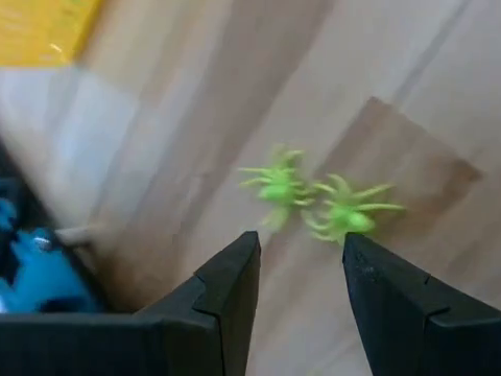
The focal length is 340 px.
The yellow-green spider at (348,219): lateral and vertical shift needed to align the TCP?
Right 1.7 cm / up 0.3 cm.
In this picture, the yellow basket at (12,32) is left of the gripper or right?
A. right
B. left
B
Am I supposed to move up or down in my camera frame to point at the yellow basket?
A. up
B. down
A
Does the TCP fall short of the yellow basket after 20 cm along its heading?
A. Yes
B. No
B
